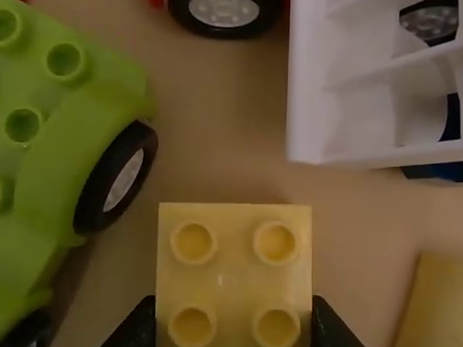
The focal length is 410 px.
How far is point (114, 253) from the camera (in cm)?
10.3
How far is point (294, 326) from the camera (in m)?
0.083
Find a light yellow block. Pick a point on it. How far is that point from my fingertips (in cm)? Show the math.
Where the fingertips would meet: at (228, 319), depth ≈ 9.5 cm
Light yellow block: at (234, 262), depth ≈ 8.5 cm
Ahead = object depth - fingertip depth = 8.5 - 9.5 = -1.0 cm
Right of the fingertips ≈ 0.1 cm
Down from the fingertips ≈ -1.6 cm
Distance = √(ahead² + right² + down²) = √((-1.0)² + 0.1² + (-1.6)²) = 1.9 cm
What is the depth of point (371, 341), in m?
0.099
